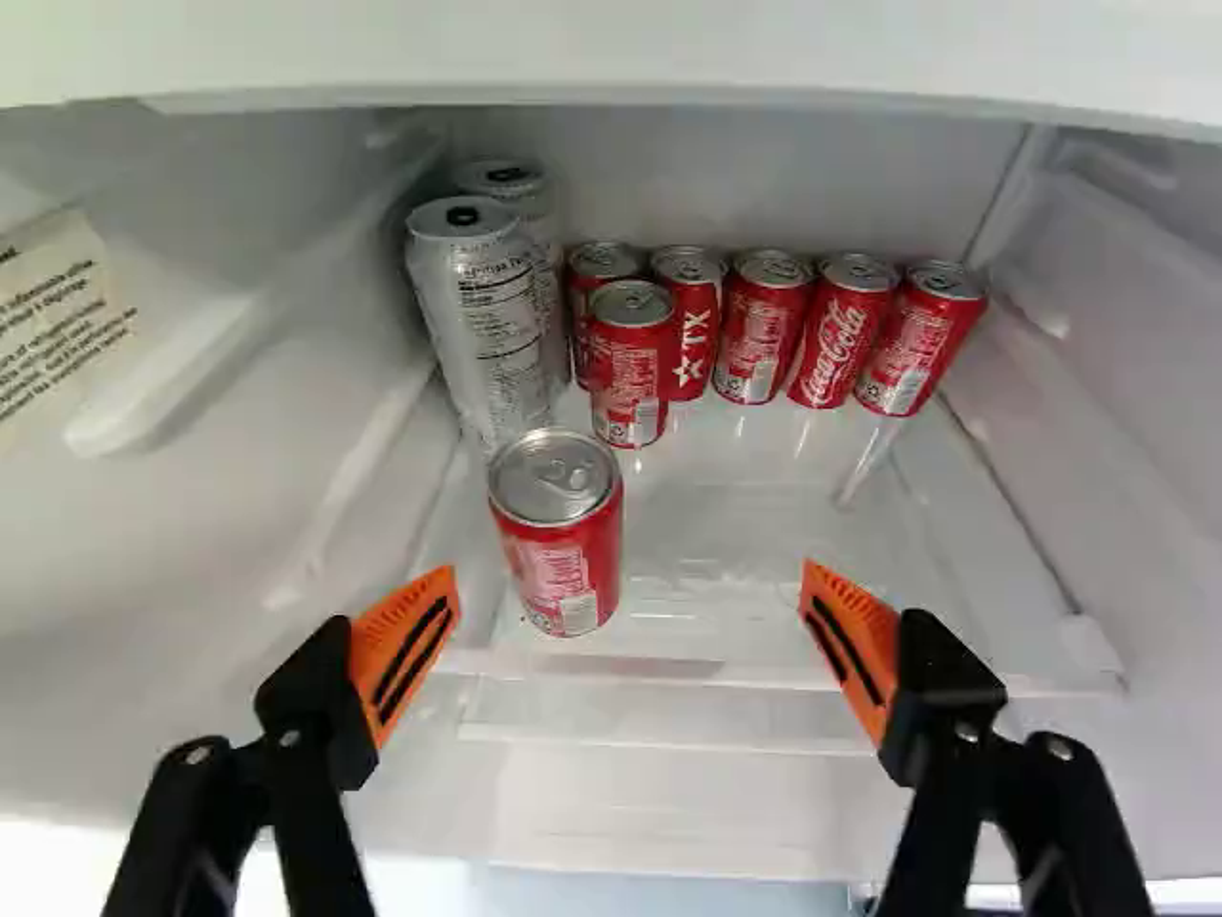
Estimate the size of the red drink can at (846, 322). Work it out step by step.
Physical size: about 10.9 cm
Edges: (825, 407), (863, 255)
Apparent size = sqrt((863 - 825)^2 + (407 - 255)^2) = 157 px
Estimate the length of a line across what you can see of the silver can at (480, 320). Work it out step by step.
Physical size: about 5.9 cm
Edges: (433, 337), (536, 302)
Apparent size = sqrt((536 - 433)^2 + (337 - 302)^2) = 109 px
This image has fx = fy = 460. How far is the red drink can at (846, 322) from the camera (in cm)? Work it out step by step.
Distance = focal length * physical size / apparent size = 460 * 10.9 / 157 = 31.9 cm
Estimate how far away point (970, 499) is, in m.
0.336
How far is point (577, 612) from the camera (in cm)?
21.9
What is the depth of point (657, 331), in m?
0.267
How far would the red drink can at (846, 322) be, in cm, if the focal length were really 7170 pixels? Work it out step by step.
Distance = focal length * physical size / apparent size = 7170 * 10.9 / 157 = 497.8 cm
